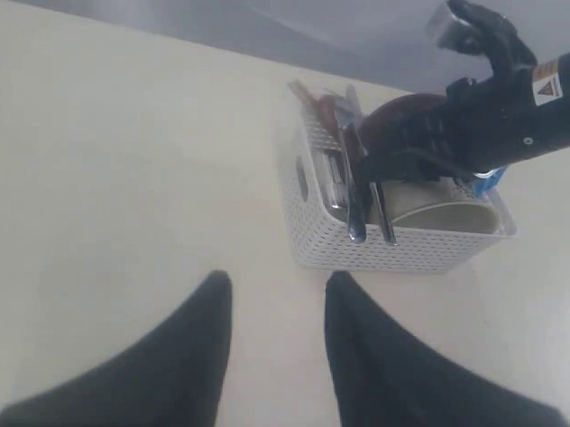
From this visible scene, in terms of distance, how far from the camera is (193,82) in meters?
0.58

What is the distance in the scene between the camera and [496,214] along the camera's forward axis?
436 millimetres

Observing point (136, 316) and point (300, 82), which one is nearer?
point (136, 316)

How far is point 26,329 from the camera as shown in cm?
33.3

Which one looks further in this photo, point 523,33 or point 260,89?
point 523,33

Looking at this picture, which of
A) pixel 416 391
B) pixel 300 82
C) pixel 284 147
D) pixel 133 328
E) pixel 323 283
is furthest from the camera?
pixel 300 82

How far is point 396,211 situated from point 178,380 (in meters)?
0.36

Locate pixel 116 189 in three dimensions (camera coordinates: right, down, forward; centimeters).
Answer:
(-16.4, -2.4, 43.5)

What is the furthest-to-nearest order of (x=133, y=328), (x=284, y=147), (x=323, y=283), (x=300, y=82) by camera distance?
(x=300, y=82)
(x=284, y=147)
(x=323, y=283)
(x=133, y=328)

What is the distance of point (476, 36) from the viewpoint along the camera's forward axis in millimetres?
299

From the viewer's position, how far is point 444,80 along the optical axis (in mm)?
796

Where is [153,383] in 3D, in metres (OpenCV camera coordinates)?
(-0.019, 0.024, 0.064)

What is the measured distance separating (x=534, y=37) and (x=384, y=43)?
254mm

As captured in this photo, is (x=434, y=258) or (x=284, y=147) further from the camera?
(x=284, y=147)

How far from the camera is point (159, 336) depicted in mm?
82

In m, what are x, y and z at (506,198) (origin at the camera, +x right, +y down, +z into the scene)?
(0.325, -0.022, 0.657)

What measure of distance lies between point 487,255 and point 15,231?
0.52 m

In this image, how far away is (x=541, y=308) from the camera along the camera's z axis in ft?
1.76

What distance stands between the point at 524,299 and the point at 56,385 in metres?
0.49

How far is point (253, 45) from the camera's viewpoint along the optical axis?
688mm

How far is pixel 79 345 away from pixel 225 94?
36.7cm

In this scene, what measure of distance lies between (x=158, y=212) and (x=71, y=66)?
232mm

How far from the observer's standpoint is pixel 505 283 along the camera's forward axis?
542mm
